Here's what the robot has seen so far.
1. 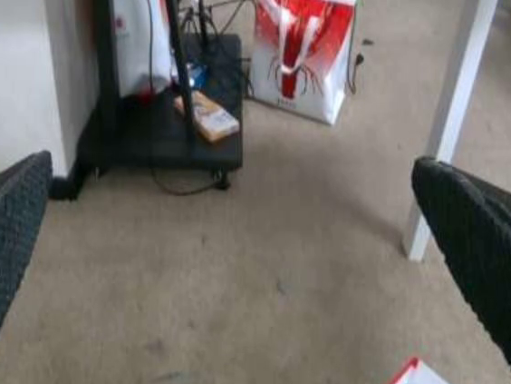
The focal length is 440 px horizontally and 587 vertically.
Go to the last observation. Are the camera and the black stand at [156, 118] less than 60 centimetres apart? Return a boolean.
False
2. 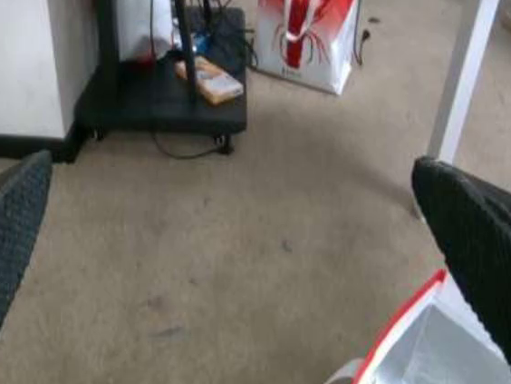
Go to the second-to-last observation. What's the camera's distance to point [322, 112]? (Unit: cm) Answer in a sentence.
The depth is 138.6 centimetres.
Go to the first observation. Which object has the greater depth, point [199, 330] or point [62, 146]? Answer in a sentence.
That would be point [62, 146].
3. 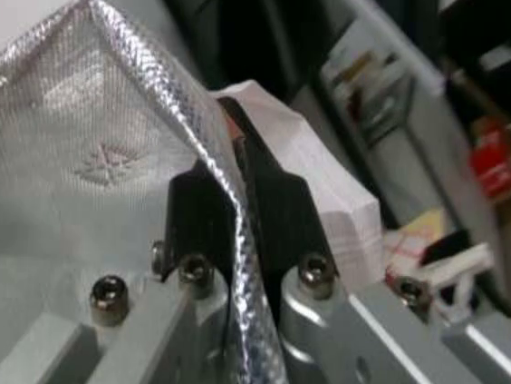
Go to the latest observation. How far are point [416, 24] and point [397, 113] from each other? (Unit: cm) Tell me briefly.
Close to 66.0 centimetres.
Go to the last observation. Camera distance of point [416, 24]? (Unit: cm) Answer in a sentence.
Its depth is about 114.8 centimetres.
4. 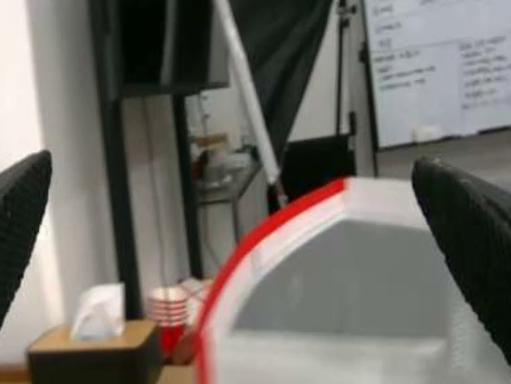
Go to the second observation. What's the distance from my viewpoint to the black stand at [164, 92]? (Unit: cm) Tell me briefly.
Roughly 110.1 centimetres.
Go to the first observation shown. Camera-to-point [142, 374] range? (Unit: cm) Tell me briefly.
Around 75.0 centimetres.
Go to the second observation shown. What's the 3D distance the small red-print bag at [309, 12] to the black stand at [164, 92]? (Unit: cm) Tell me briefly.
Looks like 45.9 centimetres.
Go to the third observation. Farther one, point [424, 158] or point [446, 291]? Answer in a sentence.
Point [424, 158] sits farther back.
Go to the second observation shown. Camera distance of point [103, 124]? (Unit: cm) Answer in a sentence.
Point [103, 124] sits about 101.7 centimetres away.
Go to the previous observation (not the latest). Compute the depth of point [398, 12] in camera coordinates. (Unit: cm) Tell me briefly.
114.5 centimetres, roughly.
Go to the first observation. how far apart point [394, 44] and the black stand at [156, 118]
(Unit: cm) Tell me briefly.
roughly 117.0 centimetres
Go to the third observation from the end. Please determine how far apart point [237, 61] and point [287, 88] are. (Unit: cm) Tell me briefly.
Roughly 17.3 centimetres.
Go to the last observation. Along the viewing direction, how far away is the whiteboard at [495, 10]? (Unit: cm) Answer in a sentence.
I'd say 235.6 centimetres.
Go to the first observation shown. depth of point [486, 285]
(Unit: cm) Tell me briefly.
About 10.5 centimetres from the camera.
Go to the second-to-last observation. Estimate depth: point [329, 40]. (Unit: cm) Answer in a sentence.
It's about 123.2 centimetres away.
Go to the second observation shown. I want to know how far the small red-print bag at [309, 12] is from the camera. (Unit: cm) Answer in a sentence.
I'd estimate 125.7 centimetres.
